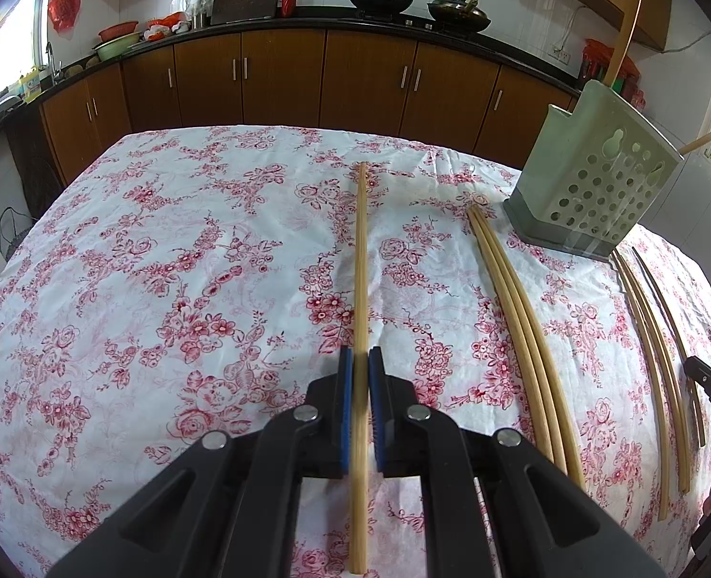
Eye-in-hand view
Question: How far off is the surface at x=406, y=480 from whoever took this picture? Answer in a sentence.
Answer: The surface at x=406, y=480 is at a depth of 99 mm.

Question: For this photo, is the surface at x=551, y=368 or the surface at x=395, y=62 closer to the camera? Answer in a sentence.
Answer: Between the surface at x=395, y=62 and the surface at x=551, y=368, the nearer to the camera turns out to be the surface at x=551, y=368.

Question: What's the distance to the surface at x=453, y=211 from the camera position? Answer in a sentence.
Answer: The surface at x=453, y=211 lies at roughly 215 mm from the camera.

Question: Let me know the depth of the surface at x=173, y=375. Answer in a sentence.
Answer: Along the camera's viewing axis, the surface at x=173, y=375 is 112 mm out.

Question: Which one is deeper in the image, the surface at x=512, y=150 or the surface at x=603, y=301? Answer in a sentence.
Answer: Between the surface at x=603, y=301 and the surface at x=512, y=150, the more distant from the lens is the surface at x=512, y=150.

